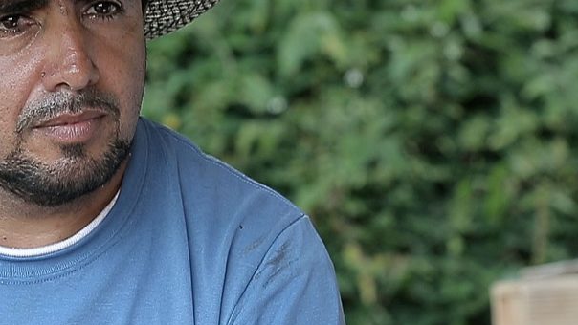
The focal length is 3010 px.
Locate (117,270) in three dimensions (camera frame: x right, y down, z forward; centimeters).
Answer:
(-26, 16, 456)

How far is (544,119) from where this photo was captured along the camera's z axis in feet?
28.2

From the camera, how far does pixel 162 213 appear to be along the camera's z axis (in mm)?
4708

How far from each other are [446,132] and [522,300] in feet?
7.21

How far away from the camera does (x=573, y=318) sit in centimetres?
654

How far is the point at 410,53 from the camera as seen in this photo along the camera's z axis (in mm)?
8573

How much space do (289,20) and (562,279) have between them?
8.01 feet

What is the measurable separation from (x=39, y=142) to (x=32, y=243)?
0.28 meters

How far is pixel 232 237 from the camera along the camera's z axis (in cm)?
463

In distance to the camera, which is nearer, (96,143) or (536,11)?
(96,143)

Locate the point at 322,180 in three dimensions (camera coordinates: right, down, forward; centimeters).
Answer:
(9, 5, 833)

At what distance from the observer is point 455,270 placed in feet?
27.6

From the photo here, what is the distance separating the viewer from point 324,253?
186 inches

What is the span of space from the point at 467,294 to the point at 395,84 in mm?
663

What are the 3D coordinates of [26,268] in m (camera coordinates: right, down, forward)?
(-0.39, 0.16, 4.51)

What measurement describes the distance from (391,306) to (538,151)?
0.60 metres

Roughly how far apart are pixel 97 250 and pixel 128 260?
0.05 metres

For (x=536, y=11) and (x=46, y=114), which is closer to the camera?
(x=46, y=114)

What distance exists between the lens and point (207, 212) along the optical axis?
4.71m

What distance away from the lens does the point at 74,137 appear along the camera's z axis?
14.3 ft
